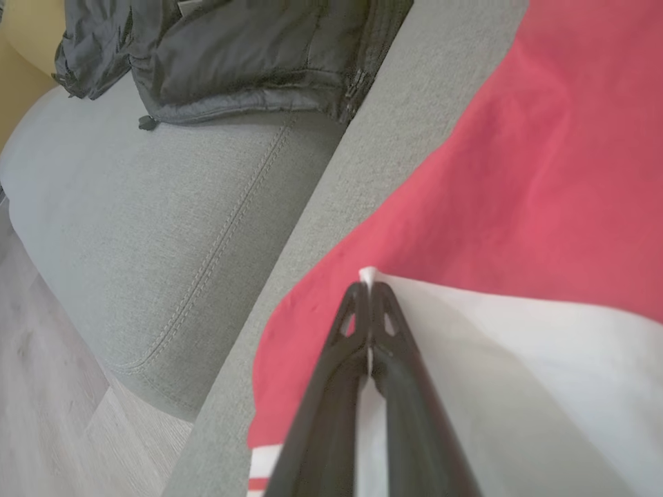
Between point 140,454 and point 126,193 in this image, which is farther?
point 140,454

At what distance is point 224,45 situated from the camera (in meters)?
0.305

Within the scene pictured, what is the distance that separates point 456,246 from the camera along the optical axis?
11.4 cm

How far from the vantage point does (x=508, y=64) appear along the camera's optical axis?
0.131 meters

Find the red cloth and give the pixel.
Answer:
(617, 139)

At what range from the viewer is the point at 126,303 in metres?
0.329

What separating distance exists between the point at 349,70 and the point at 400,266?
0.770 ft

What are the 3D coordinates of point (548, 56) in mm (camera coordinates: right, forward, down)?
(87, 123, -78)

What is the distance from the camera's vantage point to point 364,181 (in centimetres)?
18.4

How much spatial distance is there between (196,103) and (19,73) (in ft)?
7.577

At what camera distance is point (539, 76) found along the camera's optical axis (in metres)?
0.124

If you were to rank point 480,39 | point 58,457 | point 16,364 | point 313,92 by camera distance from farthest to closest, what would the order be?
point 16,364, point 58,457, point 313,92, point 480,39

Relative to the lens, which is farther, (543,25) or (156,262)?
(156,262)

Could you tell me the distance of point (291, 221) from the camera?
33.2 centimetres

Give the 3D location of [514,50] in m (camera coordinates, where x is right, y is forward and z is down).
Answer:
(0.078, 0.133, -0.086)

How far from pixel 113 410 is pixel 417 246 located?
1097mm

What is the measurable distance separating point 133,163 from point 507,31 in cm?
41.3

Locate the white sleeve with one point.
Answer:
(548, 359)

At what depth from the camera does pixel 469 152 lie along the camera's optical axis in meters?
0.120
